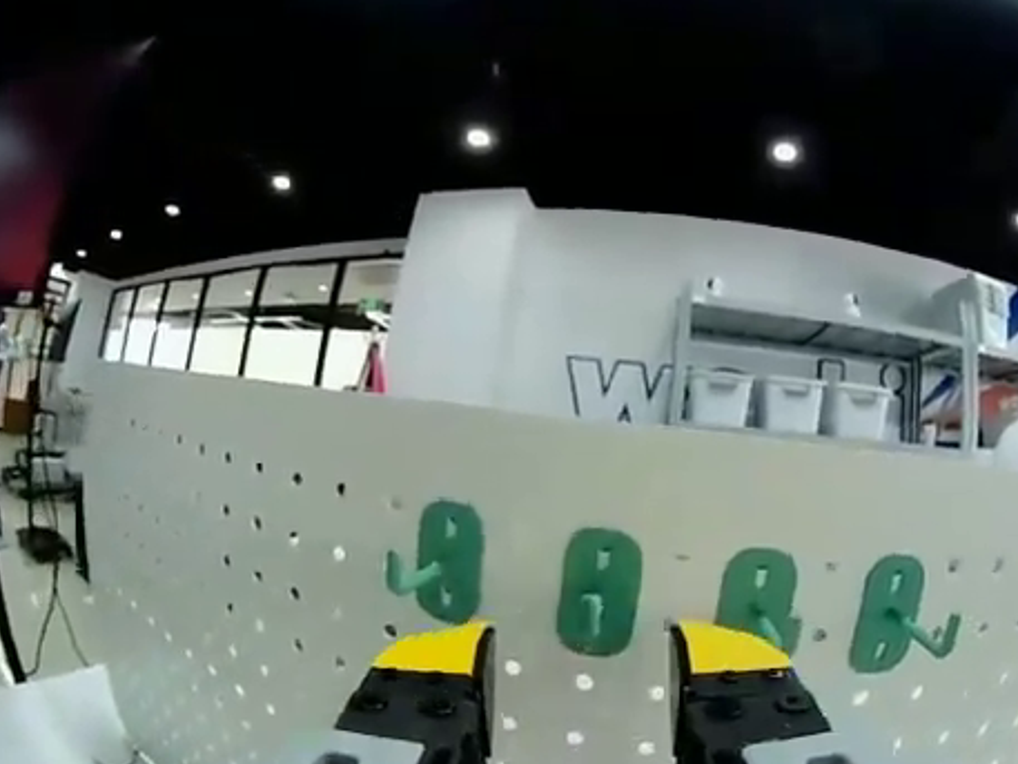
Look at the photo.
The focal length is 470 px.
* **width of the green hook:** 25 mm
* **the green hook at pixel x=600, y=591 → the white perforated mounting plate at pixel x=219, y=571 length:** 193 mm
* **farther one between the green hook and the white perforated mounting plate:** the white perforated mounting plate
